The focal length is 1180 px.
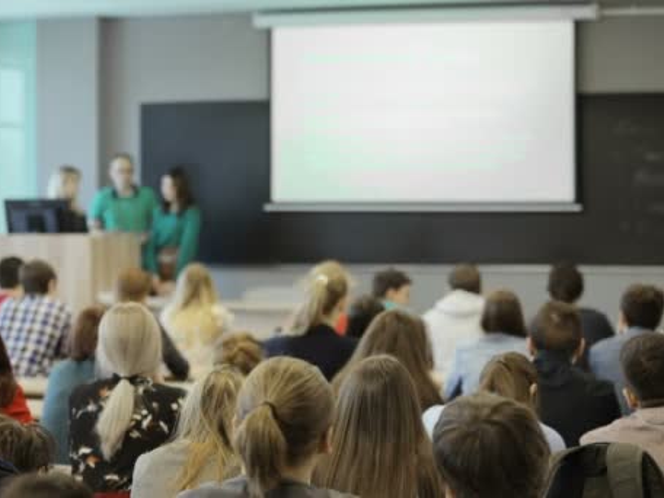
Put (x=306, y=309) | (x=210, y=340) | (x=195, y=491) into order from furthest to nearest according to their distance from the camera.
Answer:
1. (x=210, y=340)
2. (x=306, y=309)
3. (x=195, y=491)

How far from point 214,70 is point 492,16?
2.21 m

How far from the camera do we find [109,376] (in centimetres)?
375

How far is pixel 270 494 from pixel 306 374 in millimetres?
237

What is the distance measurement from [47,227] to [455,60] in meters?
3.20

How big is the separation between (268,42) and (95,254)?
2.29 m

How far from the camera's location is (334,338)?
4825 mm

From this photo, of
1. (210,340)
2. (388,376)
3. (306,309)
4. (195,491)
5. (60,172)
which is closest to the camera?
(195,491)

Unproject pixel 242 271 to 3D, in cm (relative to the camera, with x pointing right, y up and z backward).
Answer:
(-70, -18, -927)

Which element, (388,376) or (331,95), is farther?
(331,95)

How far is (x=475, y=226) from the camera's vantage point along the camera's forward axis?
29.1 feet

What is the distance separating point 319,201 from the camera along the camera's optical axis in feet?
29.7

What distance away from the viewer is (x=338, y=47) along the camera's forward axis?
29.3ft

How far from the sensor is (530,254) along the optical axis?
881 centimetres

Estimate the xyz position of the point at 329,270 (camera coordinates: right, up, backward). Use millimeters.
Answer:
(-10, -100, -5563)

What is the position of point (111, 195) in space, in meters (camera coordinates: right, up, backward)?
(-1.68, 0.40, -8.94)

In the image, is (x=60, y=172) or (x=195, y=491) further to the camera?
(x=60, y=172)

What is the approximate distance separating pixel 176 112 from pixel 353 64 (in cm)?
148

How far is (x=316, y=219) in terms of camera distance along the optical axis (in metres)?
9.12

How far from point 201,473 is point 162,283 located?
6073 mm

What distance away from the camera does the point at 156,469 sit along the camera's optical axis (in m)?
2.87

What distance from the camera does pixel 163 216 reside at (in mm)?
9030

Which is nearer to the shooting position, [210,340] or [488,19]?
[210,340]
